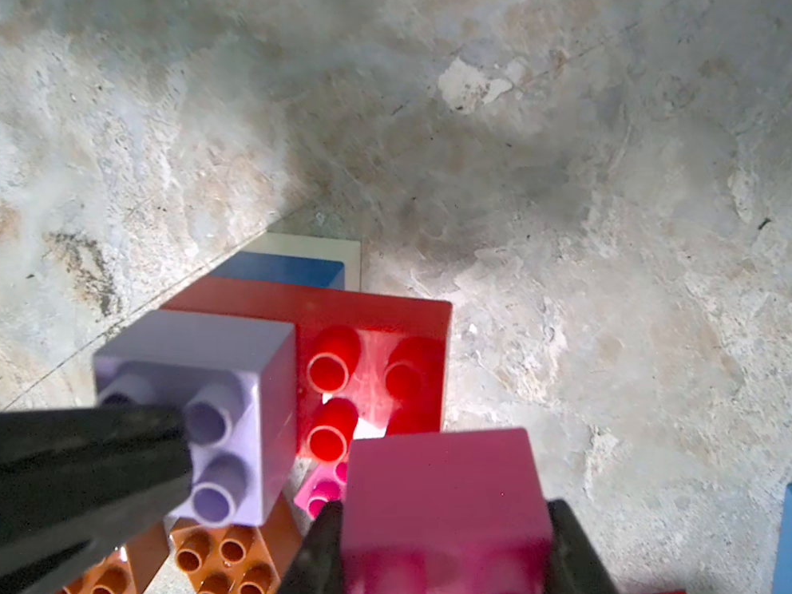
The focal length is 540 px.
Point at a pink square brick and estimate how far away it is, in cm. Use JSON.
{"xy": [446, 516], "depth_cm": 8.2}
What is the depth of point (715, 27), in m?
0.14
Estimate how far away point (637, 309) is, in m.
0.17
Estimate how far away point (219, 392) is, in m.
0.09
